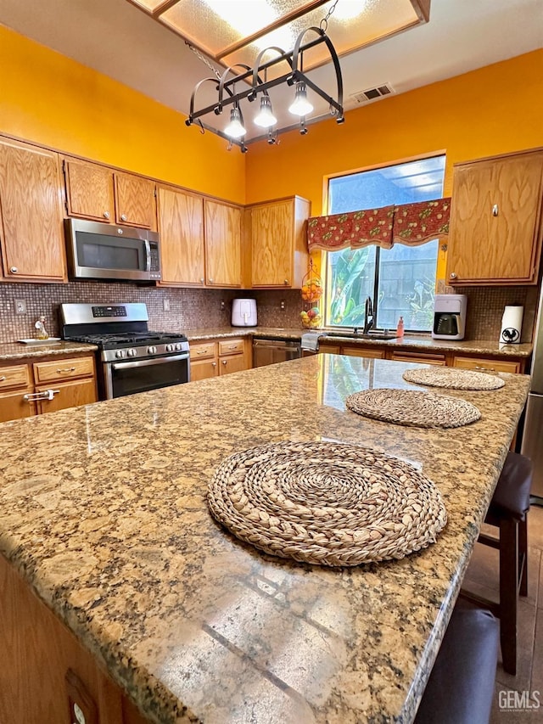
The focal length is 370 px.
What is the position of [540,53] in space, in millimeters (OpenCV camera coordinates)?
(1993, -2293, 2729)

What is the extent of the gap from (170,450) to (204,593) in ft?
1.41

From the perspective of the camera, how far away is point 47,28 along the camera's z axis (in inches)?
99.4

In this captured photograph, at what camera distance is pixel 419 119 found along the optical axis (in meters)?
3.30

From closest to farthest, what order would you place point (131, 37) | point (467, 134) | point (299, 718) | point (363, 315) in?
1. point (299, 718)
2. point (131, 37)
3. point (467, 134)
4. point (363, 315)

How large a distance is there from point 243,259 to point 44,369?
2554 mm

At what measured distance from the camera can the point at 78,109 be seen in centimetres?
296

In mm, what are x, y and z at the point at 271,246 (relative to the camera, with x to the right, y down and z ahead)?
(5, -1280, 4078)

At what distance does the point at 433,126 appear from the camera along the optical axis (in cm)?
324

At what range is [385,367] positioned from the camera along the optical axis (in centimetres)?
179

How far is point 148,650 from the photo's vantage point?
343mm

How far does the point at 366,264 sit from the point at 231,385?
9.59 ft

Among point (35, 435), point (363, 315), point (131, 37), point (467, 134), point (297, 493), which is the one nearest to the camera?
point (297, 493)

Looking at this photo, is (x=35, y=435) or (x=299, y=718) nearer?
(x=299, y=718)

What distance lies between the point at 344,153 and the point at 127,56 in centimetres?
210

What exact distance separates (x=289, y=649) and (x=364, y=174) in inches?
163

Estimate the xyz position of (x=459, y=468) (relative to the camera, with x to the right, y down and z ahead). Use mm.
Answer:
(365, 208, 714)

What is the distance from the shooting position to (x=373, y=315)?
12.2 feet

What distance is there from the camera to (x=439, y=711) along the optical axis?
1.91ft

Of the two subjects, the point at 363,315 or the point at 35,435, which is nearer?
the point at 35,435

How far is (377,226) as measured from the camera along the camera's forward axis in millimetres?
3576

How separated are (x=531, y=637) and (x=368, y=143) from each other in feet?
12.8

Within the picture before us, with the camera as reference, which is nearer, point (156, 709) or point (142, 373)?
point (156, 709)
